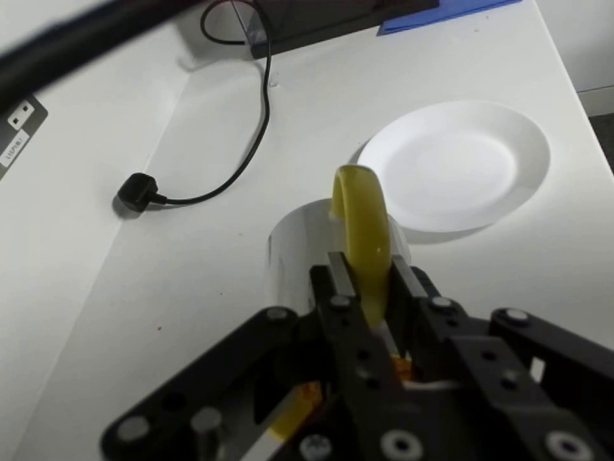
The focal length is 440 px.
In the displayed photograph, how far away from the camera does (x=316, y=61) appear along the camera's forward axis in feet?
2.322

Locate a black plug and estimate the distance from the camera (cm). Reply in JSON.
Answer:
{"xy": [137, 191], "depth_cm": 57.0}

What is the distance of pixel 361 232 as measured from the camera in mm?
158

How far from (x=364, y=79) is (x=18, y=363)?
55.9 cm

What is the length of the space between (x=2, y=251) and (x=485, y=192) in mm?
497

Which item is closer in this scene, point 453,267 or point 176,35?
point 453,267

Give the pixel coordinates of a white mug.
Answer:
(297,250)

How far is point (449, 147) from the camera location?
0.499 m

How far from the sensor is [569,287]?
0.366 meters

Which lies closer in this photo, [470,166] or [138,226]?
[470,166]

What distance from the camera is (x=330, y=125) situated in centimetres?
59.3

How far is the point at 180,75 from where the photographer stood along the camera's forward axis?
79.8cm

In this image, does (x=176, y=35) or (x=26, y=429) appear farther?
(x=176, y=35)

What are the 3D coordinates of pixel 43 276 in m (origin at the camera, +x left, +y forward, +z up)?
(0.298, 0.478, -0.053)

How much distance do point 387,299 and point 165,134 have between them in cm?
64.5

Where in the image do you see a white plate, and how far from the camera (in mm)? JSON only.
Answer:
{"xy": [455, 166], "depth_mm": 479}

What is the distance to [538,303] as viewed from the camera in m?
0.365

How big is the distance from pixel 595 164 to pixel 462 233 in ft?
0.455

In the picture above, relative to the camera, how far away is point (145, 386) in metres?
0.426

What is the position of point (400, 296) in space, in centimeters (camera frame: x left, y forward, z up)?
(-3.0, 14.6, -2.2)
